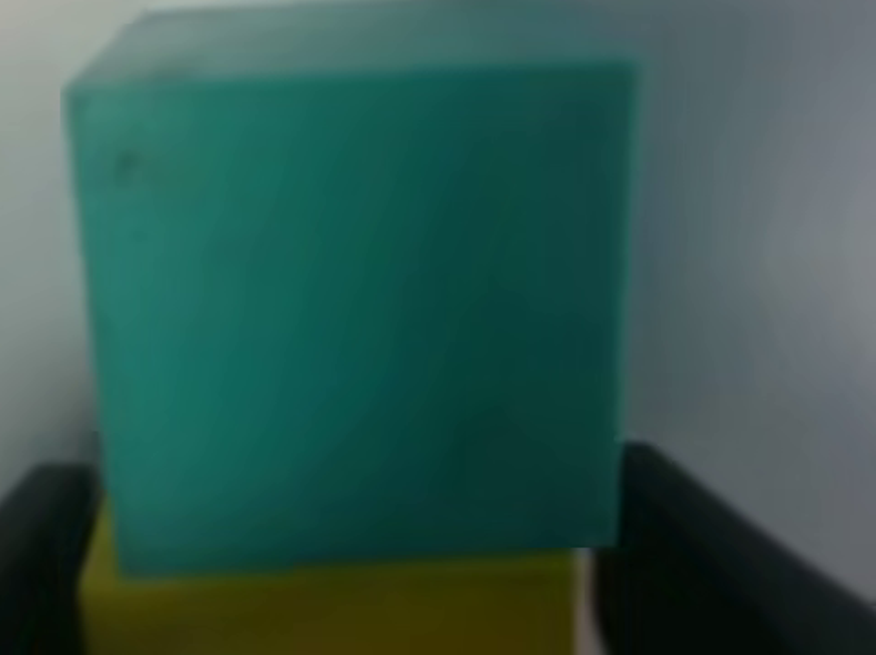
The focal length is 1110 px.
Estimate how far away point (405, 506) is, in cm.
9.6
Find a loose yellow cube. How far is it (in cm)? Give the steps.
Pixel: (328, 621)
Endpoints: (81, 584), (578, 584)
Span in pixels = 578 - 81 = 497 px
True span ≈ 4.4 cm
Distance = focal length * true span / span in pixels = 1110 * 4.4 / 497 = 9.8 cm
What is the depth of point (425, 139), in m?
0.086
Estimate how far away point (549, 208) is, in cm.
8.8
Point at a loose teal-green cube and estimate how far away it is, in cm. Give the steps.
Pixel: (348, 317)
Endpoints: (88, 296), (625, 261)
Span in pixels = sqrt((625 - 88)^2 + (296 - 261)^2) = 538 px
True span ≈ 4.3 cm
Distance = focal length * true span / span in pixels = 1110 * 4.3 / 538 = 8.9 cm
